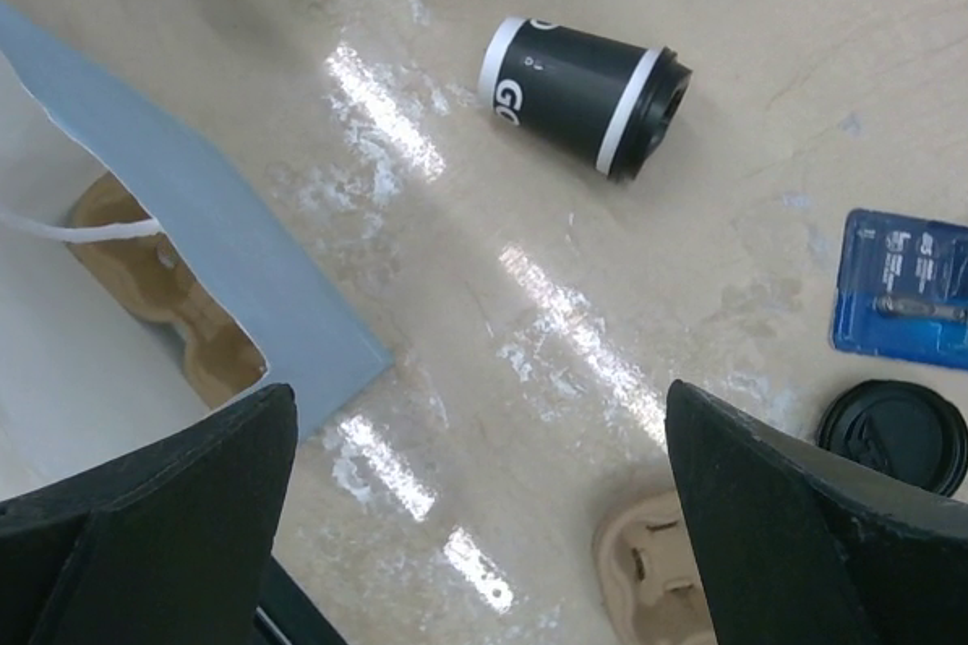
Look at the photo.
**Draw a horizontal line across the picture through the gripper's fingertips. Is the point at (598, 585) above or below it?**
below

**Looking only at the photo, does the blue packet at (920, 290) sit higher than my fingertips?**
yes

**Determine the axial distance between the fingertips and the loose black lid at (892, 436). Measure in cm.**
around 13cm

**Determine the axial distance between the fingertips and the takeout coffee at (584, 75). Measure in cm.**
around 28cm

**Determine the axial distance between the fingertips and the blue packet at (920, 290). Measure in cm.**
around 22cm

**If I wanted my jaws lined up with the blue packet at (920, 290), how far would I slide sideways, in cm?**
right: 31cm

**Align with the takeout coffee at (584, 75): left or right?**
right

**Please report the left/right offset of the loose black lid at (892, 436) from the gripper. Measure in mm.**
right: 280mm

